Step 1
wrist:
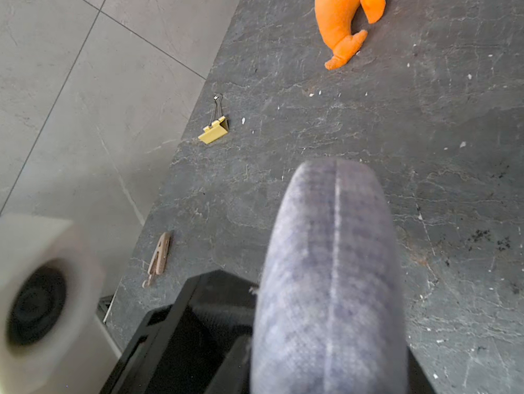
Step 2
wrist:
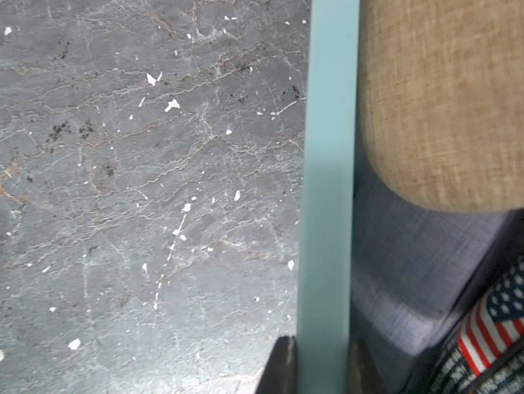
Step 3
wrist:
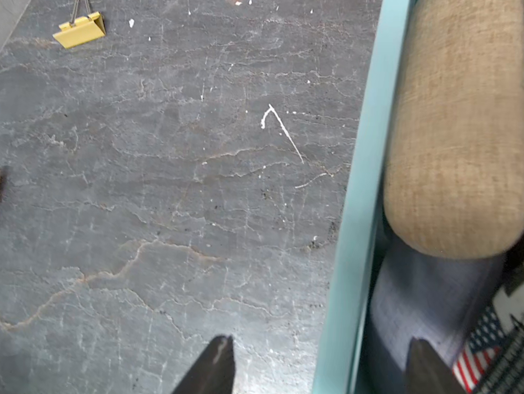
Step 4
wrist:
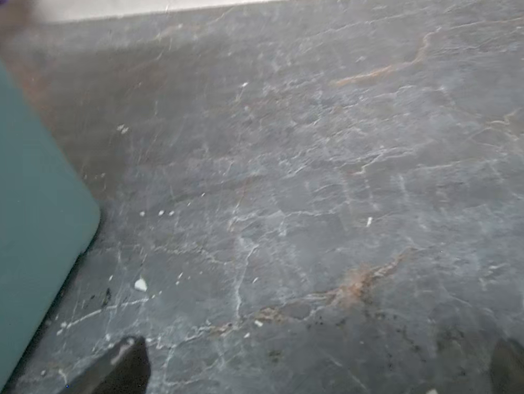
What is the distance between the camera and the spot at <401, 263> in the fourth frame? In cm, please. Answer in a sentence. The photo places the spot at <401, 263> in the fourth frame at a depth of 18.1 centimetres.
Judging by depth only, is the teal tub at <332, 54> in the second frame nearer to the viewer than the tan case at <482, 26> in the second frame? no
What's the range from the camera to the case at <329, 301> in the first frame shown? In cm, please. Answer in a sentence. From the lens, the case at <329, 301> in the first frame shown is about 6.7 centimetres away.
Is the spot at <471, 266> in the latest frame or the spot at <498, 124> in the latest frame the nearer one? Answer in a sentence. The spot at <471, 266> in the latest frame and the spot at <498, 124> in the latest frame differ in depth, and the closer of them is the spot at <471, 266> in the latest frame.
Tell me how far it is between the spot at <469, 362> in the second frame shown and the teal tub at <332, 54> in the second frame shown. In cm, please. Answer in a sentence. The spot at <469, 362> in the second frame shown and the teal tub at <332, 54> in the second frame shown sit about 11.9 centimetres from each other.
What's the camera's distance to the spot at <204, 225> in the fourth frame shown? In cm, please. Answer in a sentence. Measured from the camera, the spot at <204, 225> in the fourth frame shown is 23.4 centimetres away.
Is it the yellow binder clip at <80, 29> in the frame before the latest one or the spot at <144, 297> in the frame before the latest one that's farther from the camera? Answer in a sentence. Comparing the yellow binder clip at <80, 29> in the frame before the latest one with the spot at <144, 297> in the frame before the latest one, the object at greater depth is the yellow binder clip at <80, 29> in the frame before the latest one.
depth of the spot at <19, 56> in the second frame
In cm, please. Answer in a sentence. The camera's distance to the spot at <19, 56> in the second frame comes out to 29.0 centimetres.
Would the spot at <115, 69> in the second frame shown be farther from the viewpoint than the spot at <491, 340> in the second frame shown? yes
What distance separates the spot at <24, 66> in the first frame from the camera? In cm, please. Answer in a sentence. As far as I can tell, the spot at <24, 66> in the first frame is 56.1 centimetres from the camera.
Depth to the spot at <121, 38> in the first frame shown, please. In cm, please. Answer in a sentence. The range from the camera to the spot at <121, 38> in the first frame shown is 62.4 centimetres.
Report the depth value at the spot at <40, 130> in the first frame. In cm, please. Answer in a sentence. Seen from the camera, the spot at <40, 130> in the first frame lies at a depth of 59.8 centimetres.
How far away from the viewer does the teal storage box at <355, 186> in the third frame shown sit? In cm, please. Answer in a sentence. From where the picture was taken, the teal storage box at <355, 186> in the third frame shown is about 14.8 centimetres away.
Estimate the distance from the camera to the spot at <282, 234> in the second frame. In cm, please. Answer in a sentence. The photo places the spot at <282, 234> in the second frame at a depth of 26.8 centimetres.
